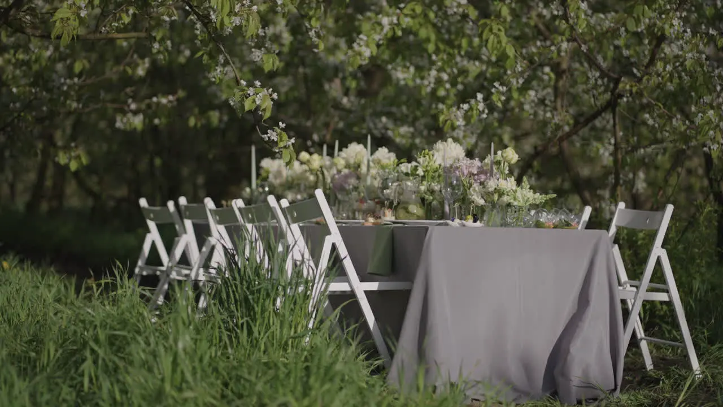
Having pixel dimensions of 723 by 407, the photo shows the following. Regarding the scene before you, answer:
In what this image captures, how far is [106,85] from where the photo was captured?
13.4m

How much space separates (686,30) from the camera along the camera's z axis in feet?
24.2

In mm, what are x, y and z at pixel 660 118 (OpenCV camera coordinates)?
(2340, -662, 7605)

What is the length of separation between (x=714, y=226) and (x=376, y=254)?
12.7 feet

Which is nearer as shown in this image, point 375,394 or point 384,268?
point 375,394

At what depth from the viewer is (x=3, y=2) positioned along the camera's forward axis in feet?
27.8

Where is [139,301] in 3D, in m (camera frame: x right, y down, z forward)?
(-1.01, 0.44, 4.40)

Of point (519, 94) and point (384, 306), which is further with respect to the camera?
point (519, 94)

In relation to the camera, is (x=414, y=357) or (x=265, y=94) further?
(x=265, y=94)

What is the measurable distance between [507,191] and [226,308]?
1.55 m

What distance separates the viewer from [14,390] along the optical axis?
3396 mm

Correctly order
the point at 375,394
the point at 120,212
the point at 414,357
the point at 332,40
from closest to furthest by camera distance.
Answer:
the point at 375,394 → the point at 414,357 → the point at 332,40 → the point at 120,212

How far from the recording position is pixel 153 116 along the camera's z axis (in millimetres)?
9734

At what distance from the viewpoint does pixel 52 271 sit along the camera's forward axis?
755 cm

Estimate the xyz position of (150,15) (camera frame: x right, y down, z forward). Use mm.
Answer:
(-1403, -1249, 6453)

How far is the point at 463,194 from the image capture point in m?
5.18

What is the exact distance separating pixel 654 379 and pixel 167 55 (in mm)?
4172

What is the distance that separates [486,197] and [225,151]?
9.85 meters

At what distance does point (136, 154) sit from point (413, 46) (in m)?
7.47

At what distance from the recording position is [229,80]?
9.67 m

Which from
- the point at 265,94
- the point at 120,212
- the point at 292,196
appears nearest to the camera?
the point at 265,94

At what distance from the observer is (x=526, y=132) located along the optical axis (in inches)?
484

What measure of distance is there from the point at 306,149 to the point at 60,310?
806 centimetres
